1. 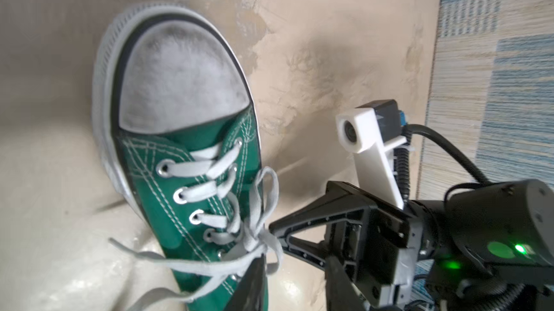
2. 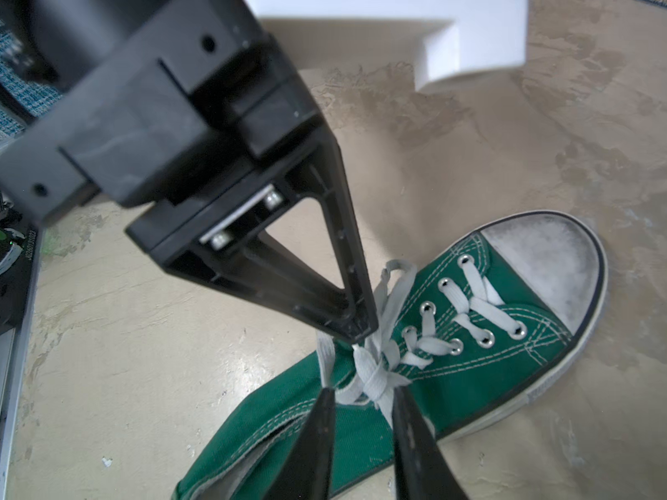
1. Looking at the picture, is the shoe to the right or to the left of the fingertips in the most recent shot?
Right.
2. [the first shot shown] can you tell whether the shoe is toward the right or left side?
Left.
